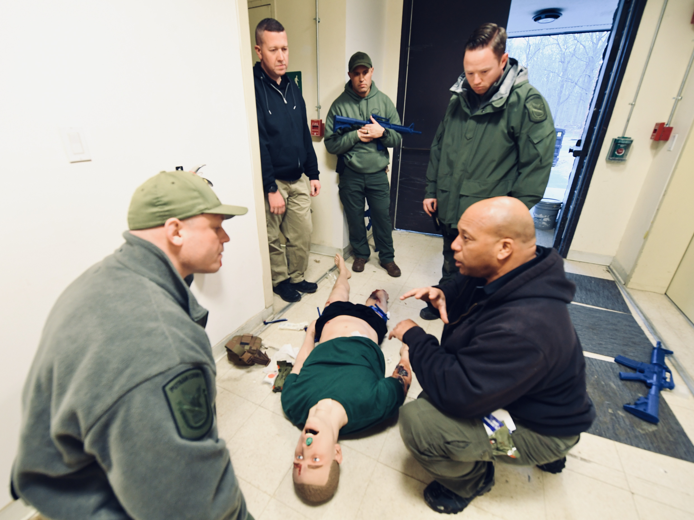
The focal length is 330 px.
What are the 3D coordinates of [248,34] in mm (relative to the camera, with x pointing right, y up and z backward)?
(-520, 1189, -1702)

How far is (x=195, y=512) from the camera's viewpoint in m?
0.64

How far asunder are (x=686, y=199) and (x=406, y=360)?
235 centimetres

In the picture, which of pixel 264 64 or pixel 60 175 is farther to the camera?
pixel 264 64

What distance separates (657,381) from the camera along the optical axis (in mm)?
1714

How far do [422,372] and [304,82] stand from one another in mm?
2592

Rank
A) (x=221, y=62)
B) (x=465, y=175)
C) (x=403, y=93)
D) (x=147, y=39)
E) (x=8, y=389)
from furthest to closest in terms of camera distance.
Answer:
(x=403, y=93) > (x=465, y=175) > (x=221, y=62) > (x=147, y=39) > (x=8, y=389)

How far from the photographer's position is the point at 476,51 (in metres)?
1.68

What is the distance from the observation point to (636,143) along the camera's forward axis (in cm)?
267

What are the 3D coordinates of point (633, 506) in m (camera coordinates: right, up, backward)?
(1.06, -0.91, -1.24)

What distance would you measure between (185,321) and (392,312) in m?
1.83

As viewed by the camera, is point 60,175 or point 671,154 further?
point 671,154

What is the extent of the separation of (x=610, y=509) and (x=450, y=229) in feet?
4.90

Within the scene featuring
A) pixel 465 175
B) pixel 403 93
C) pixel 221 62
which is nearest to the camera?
pixel 221 62

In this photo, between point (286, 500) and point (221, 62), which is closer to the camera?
point (286, 500)

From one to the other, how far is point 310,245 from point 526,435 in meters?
2.17

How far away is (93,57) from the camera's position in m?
1.09

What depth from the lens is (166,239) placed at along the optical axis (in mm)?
776

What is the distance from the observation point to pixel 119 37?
1.16 m

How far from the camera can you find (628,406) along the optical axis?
1.61m

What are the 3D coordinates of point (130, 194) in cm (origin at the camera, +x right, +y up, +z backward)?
(-88, 27, -130)

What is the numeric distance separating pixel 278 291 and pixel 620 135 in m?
3.01

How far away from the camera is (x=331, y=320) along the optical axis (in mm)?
1817
